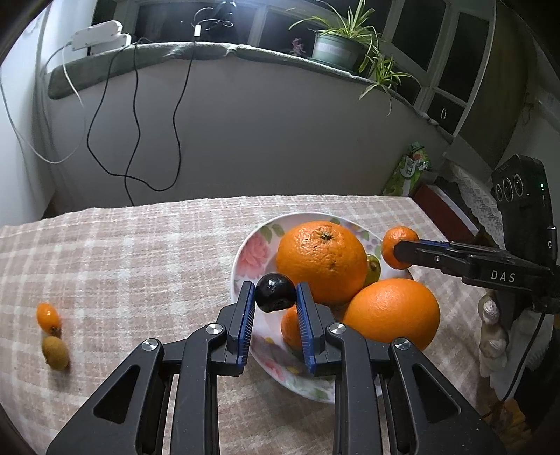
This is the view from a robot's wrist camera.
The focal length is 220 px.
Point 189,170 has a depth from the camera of 0.495 metres.
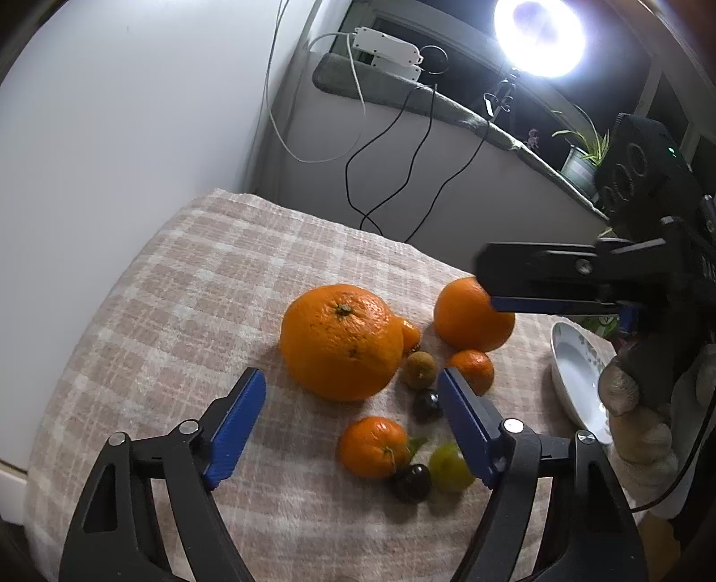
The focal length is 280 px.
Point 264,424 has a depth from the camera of 0.144 metres.
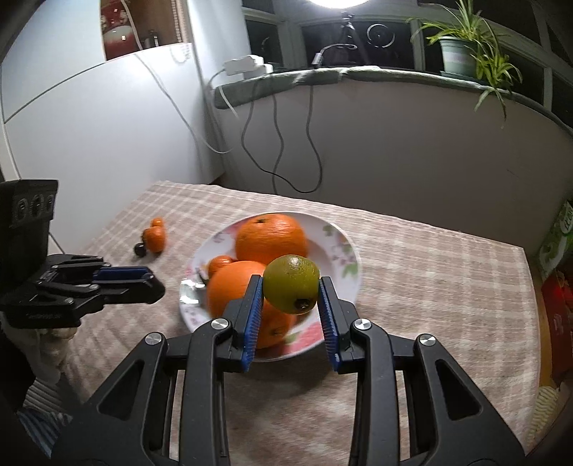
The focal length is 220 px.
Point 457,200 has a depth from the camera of 0.454 metres.
